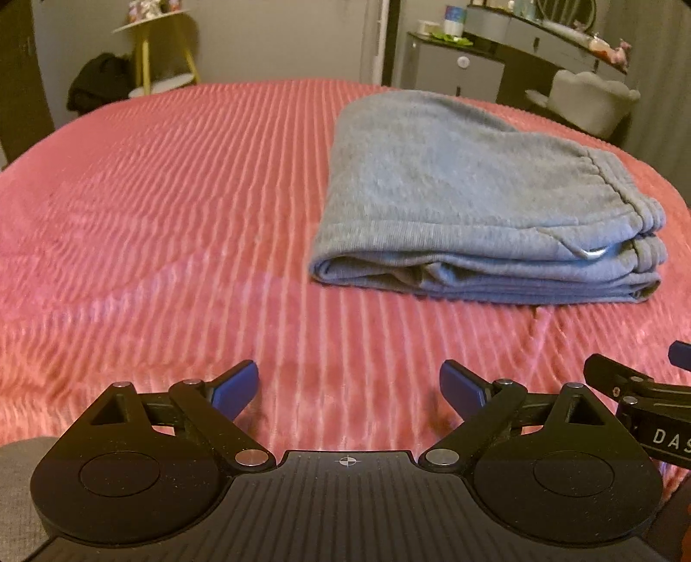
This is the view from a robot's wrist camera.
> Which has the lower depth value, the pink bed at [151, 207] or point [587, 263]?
Point [587, 263]
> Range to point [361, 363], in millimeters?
About 182 mm
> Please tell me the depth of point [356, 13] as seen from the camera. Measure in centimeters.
About 125.0 cm
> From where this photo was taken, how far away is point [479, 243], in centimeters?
About 18.4 cm
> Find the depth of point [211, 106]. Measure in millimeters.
About 410 mm
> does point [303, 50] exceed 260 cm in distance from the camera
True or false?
False
